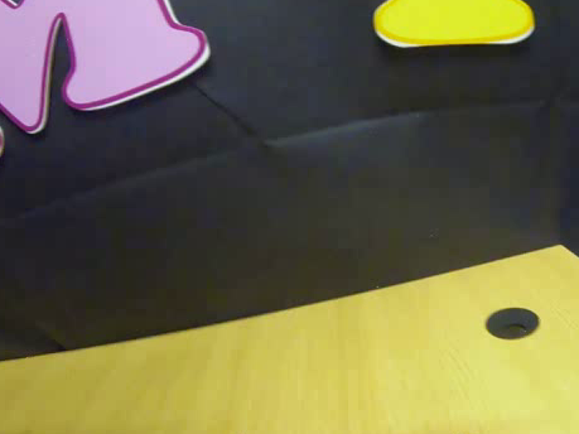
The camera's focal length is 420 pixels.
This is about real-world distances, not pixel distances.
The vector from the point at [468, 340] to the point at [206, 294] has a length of 30.6 cm.
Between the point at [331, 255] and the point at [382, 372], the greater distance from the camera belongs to the point at [331, 255].
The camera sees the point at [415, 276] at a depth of 46.7 cm.
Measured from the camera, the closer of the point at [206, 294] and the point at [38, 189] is the point at [38, 189].
